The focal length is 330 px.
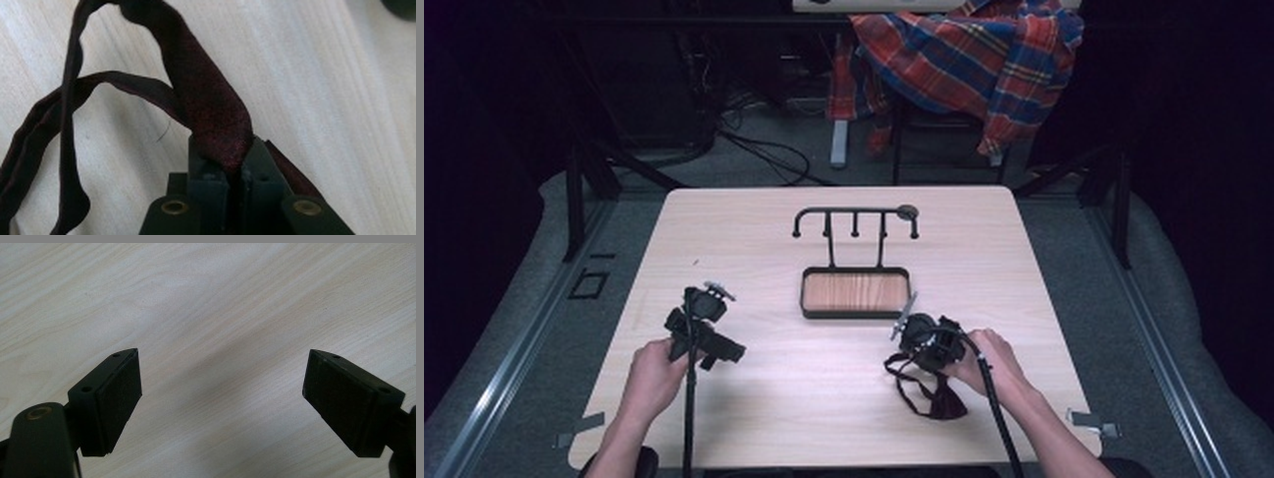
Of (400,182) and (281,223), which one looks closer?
(281,223)

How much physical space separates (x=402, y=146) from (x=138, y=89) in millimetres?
114

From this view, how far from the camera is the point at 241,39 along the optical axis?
130 mm

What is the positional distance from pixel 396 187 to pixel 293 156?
0.164 feet

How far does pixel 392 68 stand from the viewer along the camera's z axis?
5.53 inches

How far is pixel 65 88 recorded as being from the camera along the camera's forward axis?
11.8cm

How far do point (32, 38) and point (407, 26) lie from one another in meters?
0.15

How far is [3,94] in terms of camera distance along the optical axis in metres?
0.12

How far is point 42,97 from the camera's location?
11.9cm

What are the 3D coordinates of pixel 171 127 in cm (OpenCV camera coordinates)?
(-1.4, 0.4, 12.7)

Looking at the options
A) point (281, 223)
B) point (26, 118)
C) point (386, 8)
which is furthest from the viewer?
point (386, 8)

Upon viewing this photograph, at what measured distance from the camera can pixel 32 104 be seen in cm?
11.9

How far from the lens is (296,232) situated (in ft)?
0.21

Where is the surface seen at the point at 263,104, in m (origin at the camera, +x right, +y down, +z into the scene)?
(0.022, -0.005, 0.132)

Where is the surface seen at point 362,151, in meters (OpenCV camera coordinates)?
(0.065, 0.014, 0.140)

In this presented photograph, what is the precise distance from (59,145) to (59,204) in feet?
0.07

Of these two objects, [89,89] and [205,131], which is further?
[89,89]

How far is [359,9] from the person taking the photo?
0.14 meters

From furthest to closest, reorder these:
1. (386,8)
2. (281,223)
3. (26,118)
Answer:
1. (386,8)
2. (26,118)
3. (281,223)

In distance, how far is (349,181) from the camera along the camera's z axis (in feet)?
0.46

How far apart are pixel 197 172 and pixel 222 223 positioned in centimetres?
1.4

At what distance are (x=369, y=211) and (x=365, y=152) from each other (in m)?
0.03
